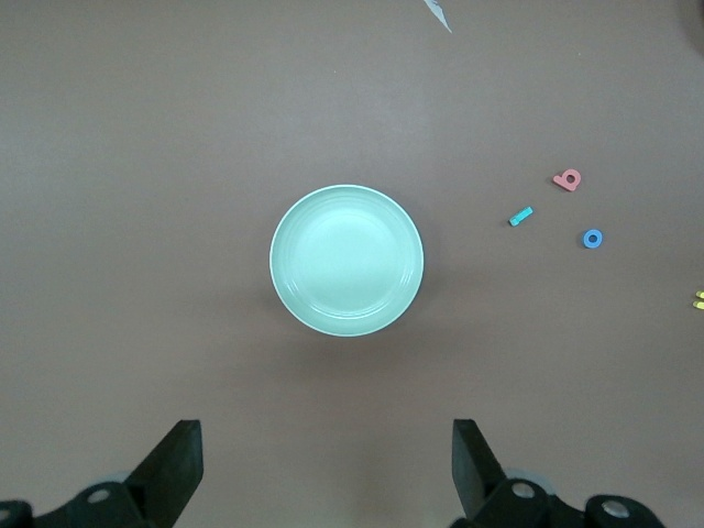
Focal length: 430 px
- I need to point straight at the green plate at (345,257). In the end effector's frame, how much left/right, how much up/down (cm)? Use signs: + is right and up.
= -0.3, 4.1
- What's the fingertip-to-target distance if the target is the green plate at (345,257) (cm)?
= 40.7
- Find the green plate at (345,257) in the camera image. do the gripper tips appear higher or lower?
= lower
